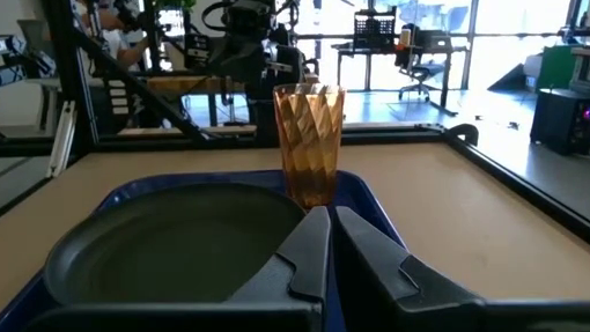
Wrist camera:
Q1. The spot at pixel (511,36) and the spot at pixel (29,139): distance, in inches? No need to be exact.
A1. 222 in or so.

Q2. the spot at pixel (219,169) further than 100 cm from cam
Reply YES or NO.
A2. NO

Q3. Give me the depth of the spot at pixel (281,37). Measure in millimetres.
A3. Somewhere near 588 mm.

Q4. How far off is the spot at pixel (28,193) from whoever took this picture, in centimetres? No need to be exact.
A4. Depth: 61 cm.

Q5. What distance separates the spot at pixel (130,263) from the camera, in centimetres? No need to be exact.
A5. It's roughly 40 cm from the lens.

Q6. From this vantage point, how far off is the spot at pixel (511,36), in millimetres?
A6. About 4938 mm.

